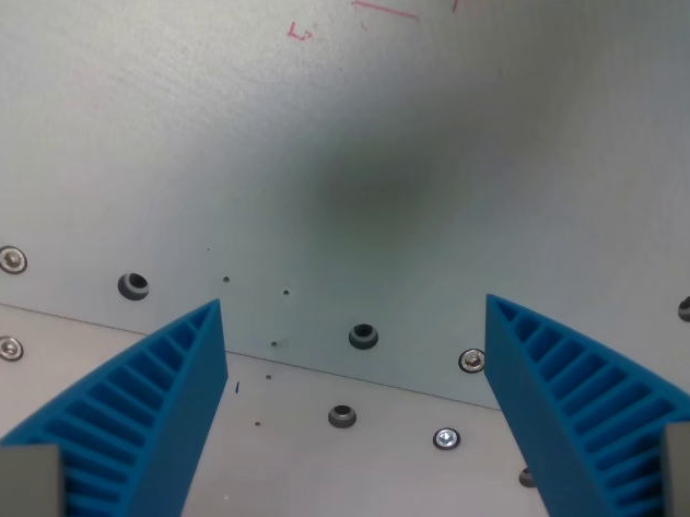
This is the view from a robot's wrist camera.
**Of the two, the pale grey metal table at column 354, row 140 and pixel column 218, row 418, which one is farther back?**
Looks like pixel column 218, row 418.

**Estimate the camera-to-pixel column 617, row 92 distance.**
0.347 m from the camera.

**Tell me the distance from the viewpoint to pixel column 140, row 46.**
0.338 m.

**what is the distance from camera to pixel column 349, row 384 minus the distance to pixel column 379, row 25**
Depth difference is 0.092 m.

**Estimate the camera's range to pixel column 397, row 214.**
0.375 m from the camera.

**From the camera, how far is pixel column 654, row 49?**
I'd estimate 0.339 m.

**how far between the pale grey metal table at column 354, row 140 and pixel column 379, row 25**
That's roughly 0.058 m.

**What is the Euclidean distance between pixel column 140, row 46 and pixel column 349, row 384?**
approx 0.232 m

